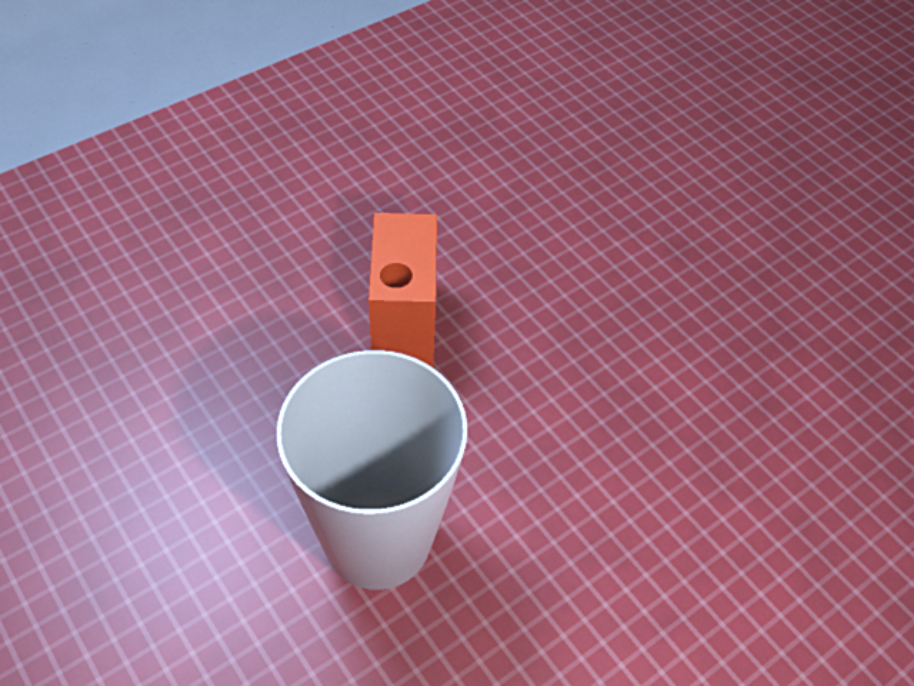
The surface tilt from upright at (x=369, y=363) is 5°.
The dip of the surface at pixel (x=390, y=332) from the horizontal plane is 90°.
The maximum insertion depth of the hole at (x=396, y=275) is 2.1cm.
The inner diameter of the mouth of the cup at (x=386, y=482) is 9.5cm.
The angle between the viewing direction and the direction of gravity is 36°.
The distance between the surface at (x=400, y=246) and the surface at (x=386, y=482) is 15.9cm.
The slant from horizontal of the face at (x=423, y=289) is 0°.
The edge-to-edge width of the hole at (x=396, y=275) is 2.2cm.
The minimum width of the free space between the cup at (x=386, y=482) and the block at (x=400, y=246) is 9.0cm.
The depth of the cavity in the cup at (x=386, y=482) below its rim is 13.0cm.
